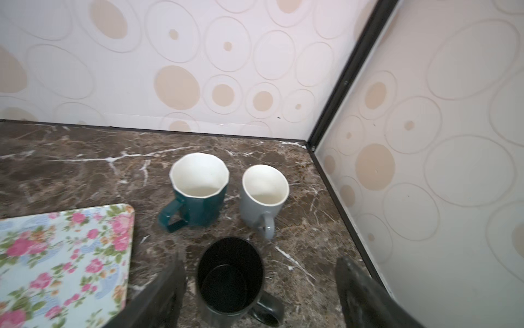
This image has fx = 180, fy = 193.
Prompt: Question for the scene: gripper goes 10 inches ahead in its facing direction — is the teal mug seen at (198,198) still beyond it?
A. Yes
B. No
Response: B. No

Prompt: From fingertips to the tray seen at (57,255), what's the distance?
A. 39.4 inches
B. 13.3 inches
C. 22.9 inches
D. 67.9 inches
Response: B. 13.3 inches

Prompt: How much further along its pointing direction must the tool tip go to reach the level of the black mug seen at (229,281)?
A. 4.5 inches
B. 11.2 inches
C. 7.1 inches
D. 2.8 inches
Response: A. 4.5 inches

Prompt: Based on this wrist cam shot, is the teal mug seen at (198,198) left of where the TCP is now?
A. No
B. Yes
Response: B. Yes

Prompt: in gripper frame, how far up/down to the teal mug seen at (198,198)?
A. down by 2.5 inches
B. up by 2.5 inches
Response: A. down by 2.5 inches

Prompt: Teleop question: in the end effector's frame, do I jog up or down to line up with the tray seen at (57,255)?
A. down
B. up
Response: A. down

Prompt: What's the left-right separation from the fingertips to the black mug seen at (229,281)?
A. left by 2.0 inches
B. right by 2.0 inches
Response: A. left by 2.0 inches

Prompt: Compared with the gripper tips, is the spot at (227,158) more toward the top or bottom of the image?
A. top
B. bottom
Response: A. top

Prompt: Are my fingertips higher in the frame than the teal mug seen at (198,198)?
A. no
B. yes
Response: A. no

